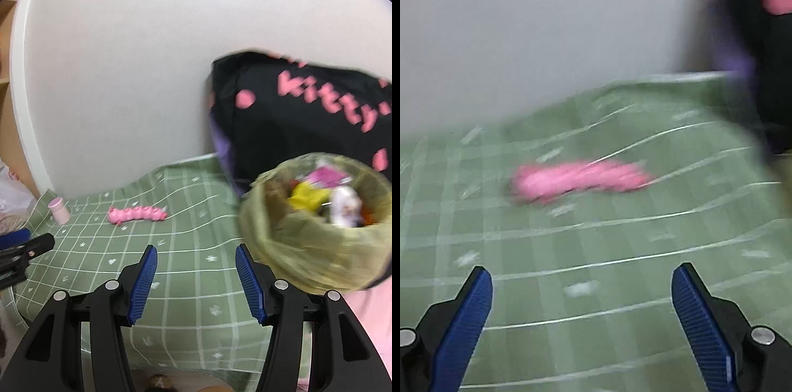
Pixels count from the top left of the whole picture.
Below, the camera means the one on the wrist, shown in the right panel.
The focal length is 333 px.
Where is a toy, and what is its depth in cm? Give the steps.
Location: (579, 179)
Endpoints: (510, 185), (650, 175)
Size in the image = √((650 - 510)² + (185 - 175)²) = 140 px
Actual size ≈ 15.9 cm
Depth = focal length × actual size / size in the image = 333 × 15.9 / 140 = 37.8 cm
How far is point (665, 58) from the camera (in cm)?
43.6
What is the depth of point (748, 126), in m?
0.385
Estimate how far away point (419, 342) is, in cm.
6.9
